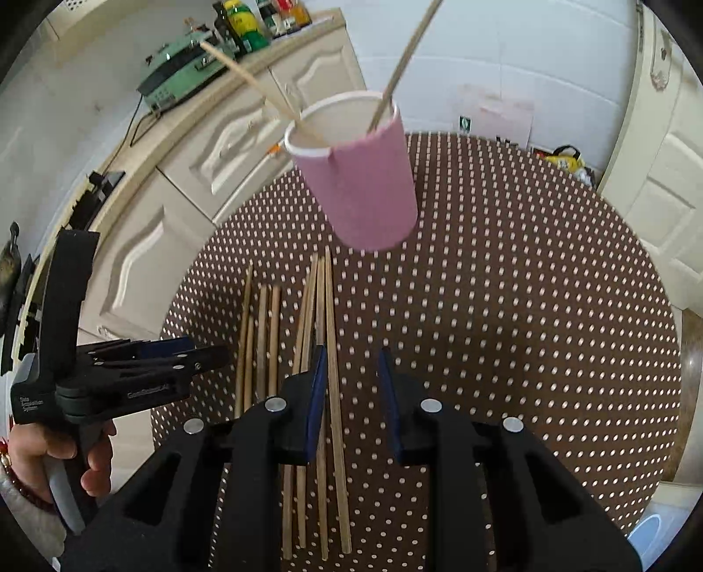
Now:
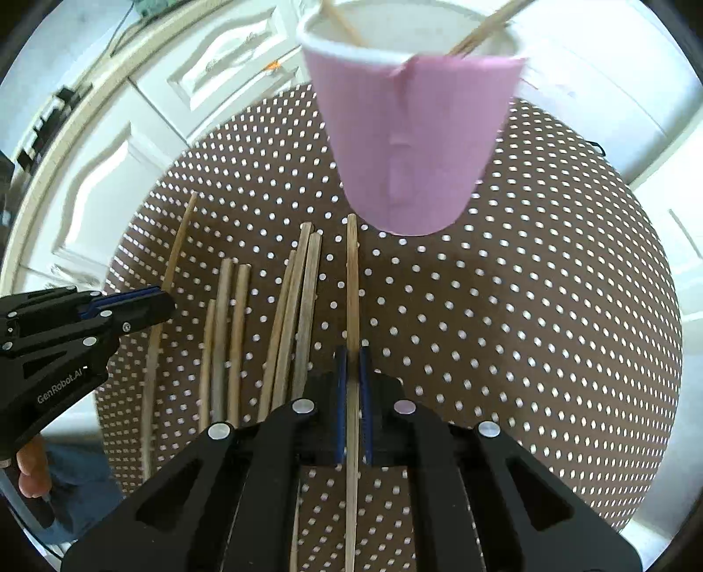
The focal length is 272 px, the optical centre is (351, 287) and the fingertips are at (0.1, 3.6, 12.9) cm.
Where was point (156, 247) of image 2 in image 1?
[202, 310]
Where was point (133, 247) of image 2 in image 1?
[182, 311]
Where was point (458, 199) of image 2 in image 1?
[402, 223]
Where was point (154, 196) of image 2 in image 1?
[194, 273]
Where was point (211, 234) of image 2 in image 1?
[242, 295]
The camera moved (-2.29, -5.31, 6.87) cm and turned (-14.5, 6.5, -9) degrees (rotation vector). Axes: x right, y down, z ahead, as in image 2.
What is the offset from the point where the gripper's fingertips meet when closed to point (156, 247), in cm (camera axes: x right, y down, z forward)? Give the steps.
Match in image 1: (202, 310)
Lens distortion: too large to triangulate
Depth by eye: about 16.8 cm
Right of the camera: about -15.0 cm
Down from the camera: about -3.0 cm
Offset = (right, down, depth) - fingertips = (-15.0, -3.0, 16.8) - (0.1, 3.6, 12.9) = (-15.1, -6.6, 3.9) cm
Between the fingers? no
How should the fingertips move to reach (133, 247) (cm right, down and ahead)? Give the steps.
Match in image 1: (182, 311)
Lens distortion: too large to triangulate
Depth by eye: about 17.4 cm
Right of the camera: about -18.5 cm
Down from the camera: about -3.4 cm
Offset = (right, down, depth) - fingertips = (-18.5, -3.4, 17.4) - (0.1, 3.6, 12.9) = (-18.6, -7.0, 4.5) cm
Between the fingers? no
